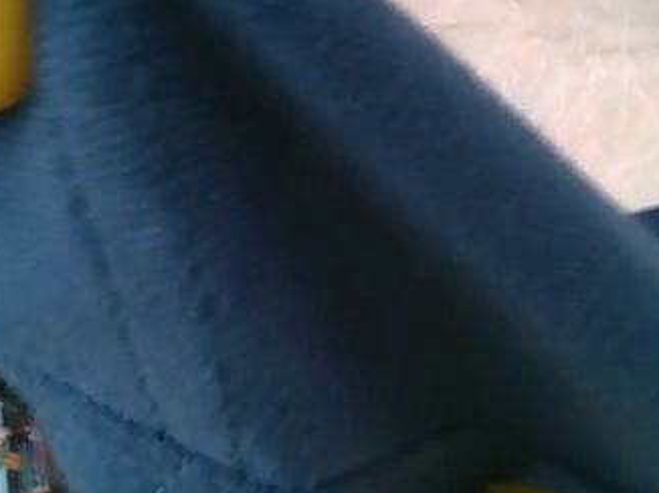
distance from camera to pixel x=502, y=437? Approx. 8.1 cm
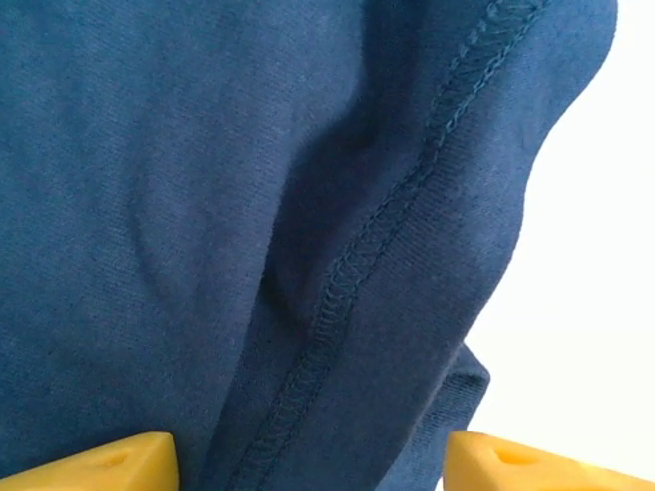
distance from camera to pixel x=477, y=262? Approx. 7.9 cm
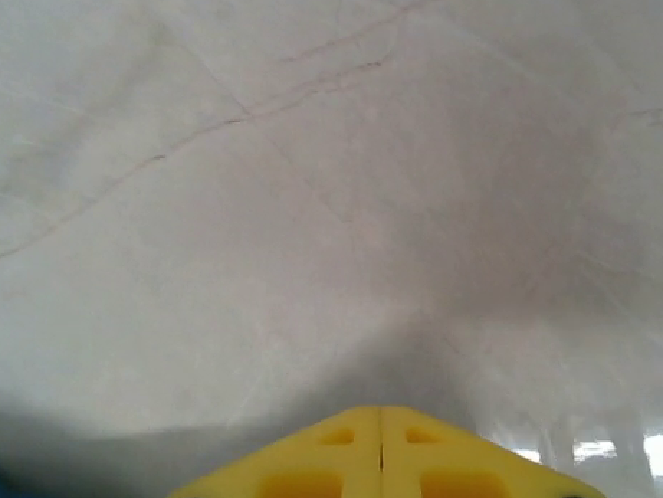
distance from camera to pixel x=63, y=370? Approx. 14.9 cm
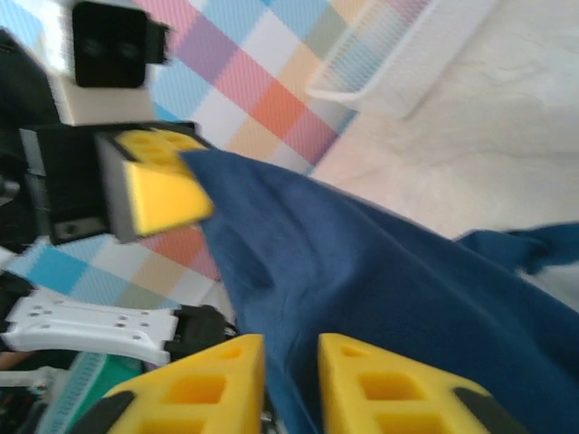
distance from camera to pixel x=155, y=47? Approx. 19.4 cm
